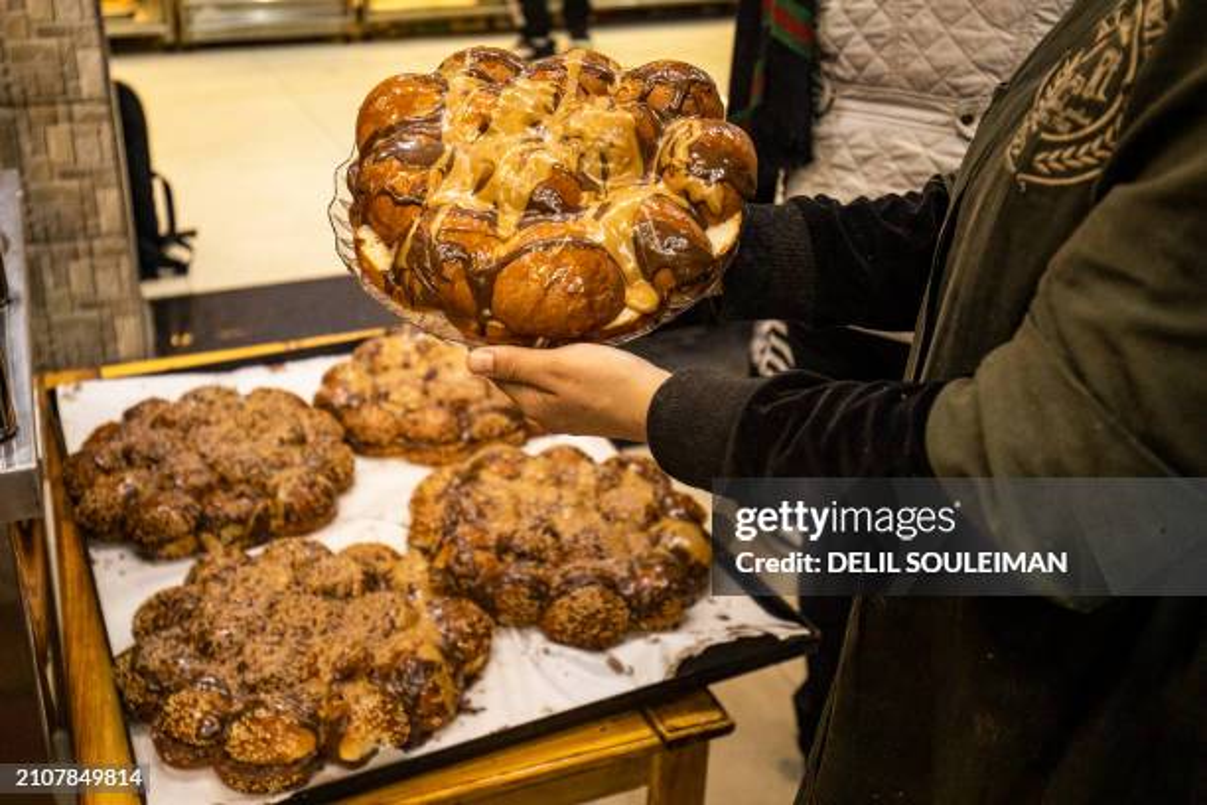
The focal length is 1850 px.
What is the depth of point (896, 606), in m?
1.154
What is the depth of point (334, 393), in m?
1.791
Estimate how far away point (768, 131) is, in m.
1.809
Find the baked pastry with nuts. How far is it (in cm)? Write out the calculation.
Pixel: (545, 194)
Endpoints: (352, 202), (754, 186)
Span in the image = √((754 − 352)² + (202 − 186)²) = 402 px
Physical span ≈ 27.0 cm
Depth = focal length × physical span / span in the image = 1850 × 27.0 / 402 = 124.3 cm
